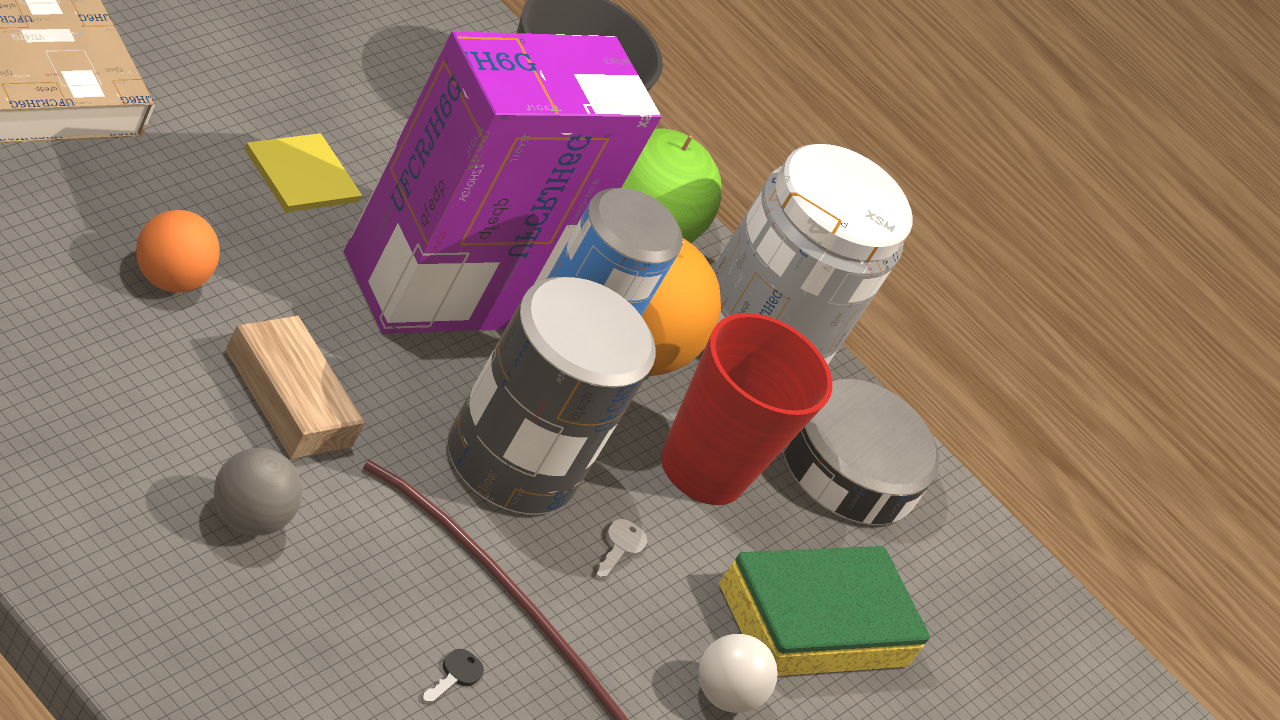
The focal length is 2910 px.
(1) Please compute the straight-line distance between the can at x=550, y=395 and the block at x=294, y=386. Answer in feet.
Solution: About 0.4 feet.
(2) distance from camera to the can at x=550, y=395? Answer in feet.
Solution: About 4.8 feet.
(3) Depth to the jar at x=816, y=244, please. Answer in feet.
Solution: About 5.2 feet.
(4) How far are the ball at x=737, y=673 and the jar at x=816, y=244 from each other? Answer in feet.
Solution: About 0.9 feet.
